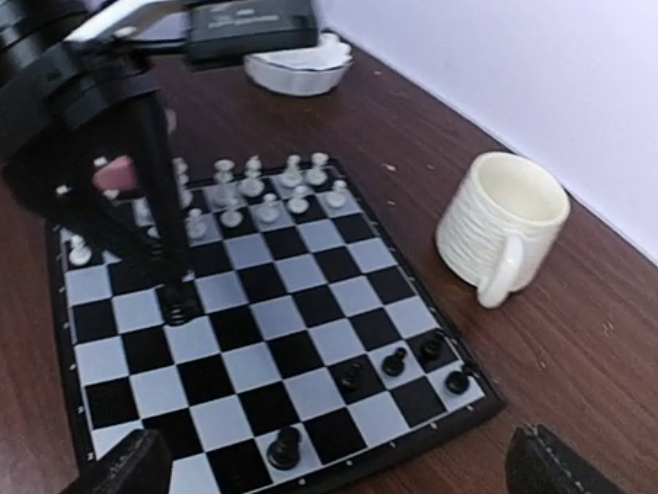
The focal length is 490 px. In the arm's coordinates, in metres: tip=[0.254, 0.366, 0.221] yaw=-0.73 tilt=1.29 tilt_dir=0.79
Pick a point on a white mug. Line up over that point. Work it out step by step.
White mug: pixel (501, 225)
Where the gripper would land: below the picture
Gap right in the picture ≈ 0.152 m
Gap up in the picture ≈ 0.233 m
Picture right, in the arm's axes = (cos(yaw), sin(yaw)) = (cos(-0.73), sin(-0.73)) = (0.745, -0.667)
Picture up, in the arm's axes = (-sin(yaw), cos(yaw)) = (0.667, 0.745)
Move = gap right * picture right + gap up * picture up = 0.152 * (0.745, -0.667) + 0.233 * (0.667, 0.745) = (0.269, 0.072) m
Goal = tip + move = (0.254, 0.366) + (0.269, 0.072) = (0.523, 0.438) m
Length of the move = sqrt(0.269^2 + 0.072^2) = 0.278 m
Lined up already (within 0.02 m)? 0.278 >= 0.02, so no
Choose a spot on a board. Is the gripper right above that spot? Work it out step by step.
Board: pixel (306, 295)
Where the gripper would land: below the picture
Gap right in the picture ≈ 0.008 m
Gap up in the picture ≈ 0.194 m
Picture right, in the arm's axes = (cos(yaw), sin(yaw)) = (cos(-0.73), sin(-0.73)) = (0.745, -0.667)
Picture up, in the arm's axes = (-sin(yaw), cos(yaw)) = (0.667, 0.745)
Move = gap right * picture right + gap up * picture up = 0.008 * (0.745, -0.667) + 0.194 * (0.667, 0.745) = (0.135, 0.139) m
Goal = tip + move = (0.254, 0.366) + (0.135, 0.139) = (0.389, 0.505) m
Length of the move = sqrt(0.135^2 + 0.139^2) = 0.194 m
Lined up (within 0.02 m)? 0.194 >= 0.02, so no
